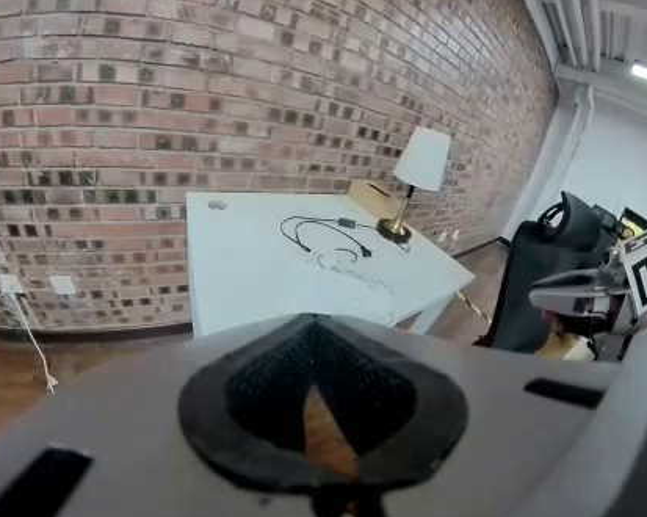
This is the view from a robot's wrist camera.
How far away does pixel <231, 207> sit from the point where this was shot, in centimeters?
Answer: It's 67.9 centimeters away.
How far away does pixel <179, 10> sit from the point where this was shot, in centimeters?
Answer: It's 32.1 centimeters away.
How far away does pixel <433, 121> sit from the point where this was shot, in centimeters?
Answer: It's 103.4 centimeters away.
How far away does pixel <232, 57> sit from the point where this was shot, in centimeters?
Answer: It's 47.3 centimeters away.
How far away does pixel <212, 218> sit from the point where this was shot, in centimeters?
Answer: It's 60.8 centimeters away.
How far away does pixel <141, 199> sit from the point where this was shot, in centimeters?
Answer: It's 61.0 centimeters away.
